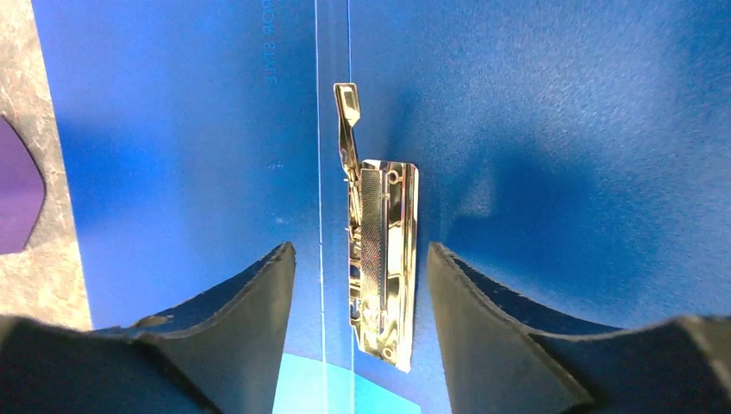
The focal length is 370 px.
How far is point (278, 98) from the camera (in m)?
0.185
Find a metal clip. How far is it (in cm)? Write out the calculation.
Pixel: (382, 180)
Opposite edges: (349, 229), (416, 224)
Apparent span = sqrt((416 - 349)^2 + (229 - 224)^2) = 67 px
Real span ≈ 3.0 cm
Depth = focal length * real span / apparent span = 370 * 3.0 / 67 = 16.6 cm
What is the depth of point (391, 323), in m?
0.170
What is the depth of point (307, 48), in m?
0.172
